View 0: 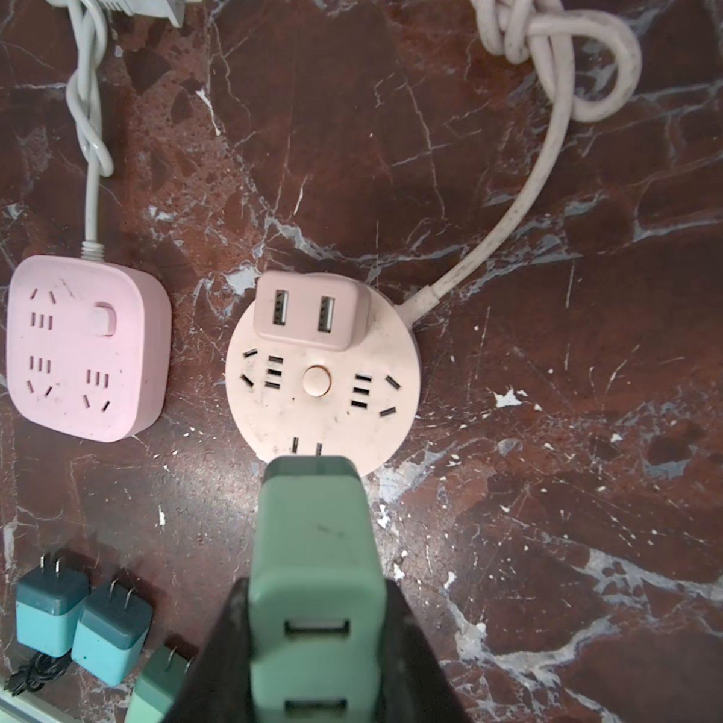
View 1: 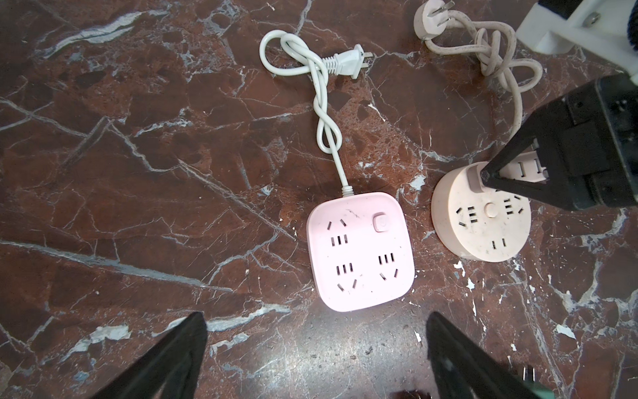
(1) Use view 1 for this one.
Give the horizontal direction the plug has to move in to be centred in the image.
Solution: Left.
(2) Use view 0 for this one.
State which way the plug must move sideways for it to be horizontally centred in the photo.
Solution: Right.
